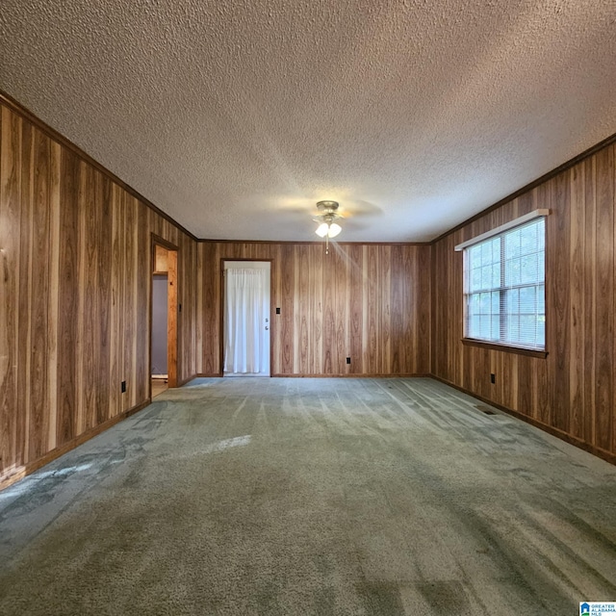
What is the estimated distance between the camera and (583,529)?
5.24 ft

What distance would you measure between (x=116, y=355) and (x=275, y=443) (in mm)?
1842

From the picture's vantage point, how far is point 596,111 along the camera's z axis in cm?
201

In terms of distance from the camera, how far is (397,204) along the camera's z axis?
12.3ft

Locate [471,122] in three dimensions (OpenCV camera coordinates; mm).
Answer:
(1070, -1216, 2119)

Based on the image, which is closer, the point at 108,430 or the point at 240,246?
the point at 108,430

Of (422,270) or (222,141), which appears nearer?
(222,141)

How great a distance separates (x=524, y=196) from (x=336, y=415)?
2997 mm

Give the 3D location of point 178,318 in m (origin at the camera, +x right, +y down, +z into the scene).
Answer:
(-1.96, 0.15, 4.89)

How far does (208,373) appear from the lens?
225 inches

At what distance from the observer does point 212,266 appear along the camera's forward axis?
18.8 ft

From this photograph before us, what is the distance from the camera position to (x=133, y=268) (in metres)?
3.52

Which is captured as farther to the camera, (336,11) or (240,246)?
(240,246)

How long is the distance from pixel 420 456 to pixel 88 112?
3.27m

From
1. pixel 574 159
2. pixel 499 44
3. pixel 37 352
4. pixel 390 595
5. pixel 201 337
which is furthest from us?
pixel 201 337

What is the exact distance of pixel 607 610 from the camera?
116 centimetres

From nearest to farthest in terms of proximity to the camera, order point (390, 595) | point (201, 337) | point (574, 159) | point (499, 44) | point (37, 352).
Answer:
point (390, 595) → point (499, 44) → point (37, 352) → point (574, 159) → point (201, 337)

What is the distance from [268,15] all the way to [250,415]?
320cm

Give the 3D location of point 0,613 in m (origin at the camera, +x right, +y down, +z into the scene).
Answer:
(-1.09, 1.08, 1.15)

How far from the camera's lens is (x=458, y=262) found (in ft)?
15.7

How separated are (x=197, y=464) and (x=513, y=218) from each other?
151 inches

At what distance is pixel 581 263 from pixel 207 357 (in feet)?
17.1

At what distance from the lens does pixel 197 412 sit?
3570 mm
